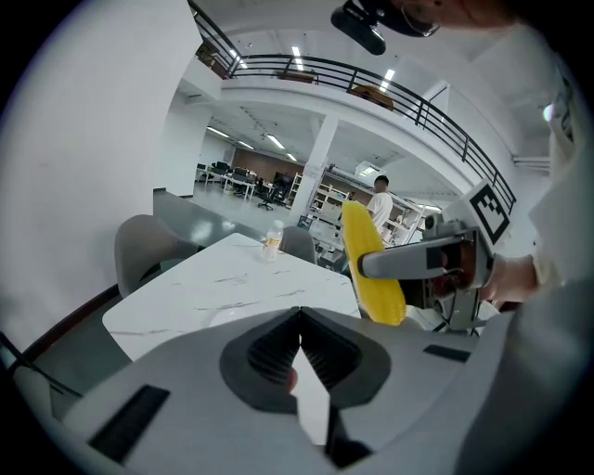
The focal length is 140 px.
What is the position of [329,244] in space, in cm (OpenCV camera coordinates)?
(61.8, 14.0, 270.7)

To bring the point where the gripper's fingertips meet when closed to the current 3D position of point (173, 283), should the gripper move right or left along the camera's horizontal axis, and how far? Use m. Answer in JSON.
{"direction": "left", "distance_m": 0.371}

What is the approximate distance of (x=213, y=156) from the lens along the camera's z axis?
4.540 m

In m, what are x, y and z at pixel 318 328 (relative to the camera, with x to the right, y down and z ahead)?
(0.013, 0.058, 0.079)

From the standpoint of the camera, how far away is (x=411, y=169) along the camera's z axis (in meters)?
2.377

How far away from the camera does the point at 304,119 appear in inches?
100.36

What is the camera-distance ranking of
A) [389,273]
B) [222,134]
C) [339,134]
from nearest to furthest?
[389,273] → [339,134] → [222,134]

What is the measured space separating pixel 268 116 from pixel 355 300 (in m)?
4.125

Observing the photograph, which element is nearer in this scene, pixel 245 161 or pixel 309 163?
pixel 309 163

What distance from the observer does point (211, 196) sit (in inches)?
164.29

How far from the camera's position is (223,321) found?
0.991ft

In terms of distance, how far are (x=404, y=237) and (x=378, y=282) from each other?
2.931 metres

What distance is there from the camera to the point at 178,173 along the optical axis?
117.46 inches

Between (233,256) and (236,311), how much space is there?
0.265 m

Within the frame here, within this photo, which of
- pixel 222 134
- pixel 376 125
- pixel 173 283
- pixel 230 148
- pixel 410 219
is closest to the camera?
pixel 173 283

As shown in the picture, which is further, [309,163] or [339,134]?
[339,134]

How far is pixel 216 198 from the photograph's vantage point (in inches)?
164.62

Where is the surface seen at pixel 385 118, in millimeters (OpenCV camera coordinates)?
(1378, -1867, 1584)

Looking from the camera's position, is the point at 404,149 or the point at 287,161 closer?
the point at 404,149

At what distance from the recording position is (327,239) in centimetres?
273.1

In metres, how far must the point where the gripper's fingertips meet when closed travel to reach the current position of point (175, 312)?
0.366

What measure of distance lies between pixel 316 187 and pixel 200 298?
227.0 centimetres

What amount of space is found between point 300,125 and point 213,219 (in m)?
3.023

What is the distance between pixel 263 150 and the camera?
474.4cm

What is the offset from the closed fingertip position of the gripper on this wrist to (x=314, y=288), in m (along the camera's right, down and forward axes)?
(0.063, 0.162, 0.462)

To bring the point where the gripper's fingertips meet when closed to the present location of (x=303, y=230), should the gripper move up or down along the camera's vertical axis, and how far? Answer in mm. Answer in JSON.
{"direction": "up", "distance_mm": 105}

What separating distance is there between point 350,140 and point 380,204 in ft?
6.910
